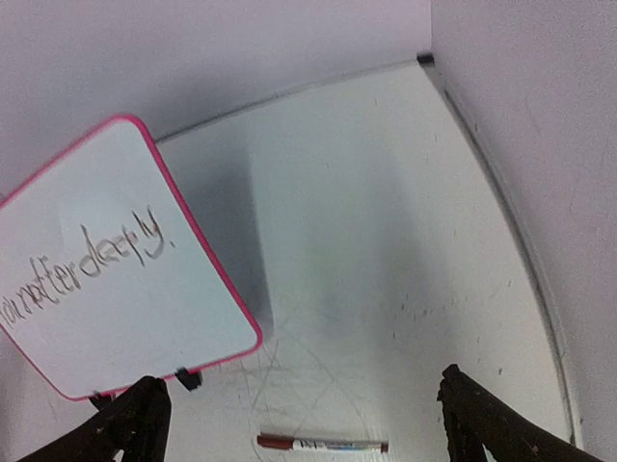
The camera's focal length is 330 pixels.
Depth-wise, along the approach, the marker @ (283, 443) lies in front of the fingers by 12 cm.
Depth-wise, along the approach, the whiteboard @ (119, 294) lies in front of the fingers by 19 cm.
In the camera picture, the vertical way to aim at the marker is down.
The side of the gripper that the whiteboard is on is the left.
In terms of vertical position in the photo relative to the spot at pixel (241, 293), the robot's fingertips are further down.
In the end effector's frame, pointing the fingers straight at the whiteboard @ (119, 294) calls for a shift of 19 cm left and 11 cm down.
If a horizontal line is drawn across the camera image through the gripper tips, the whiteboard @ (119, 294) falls above it.
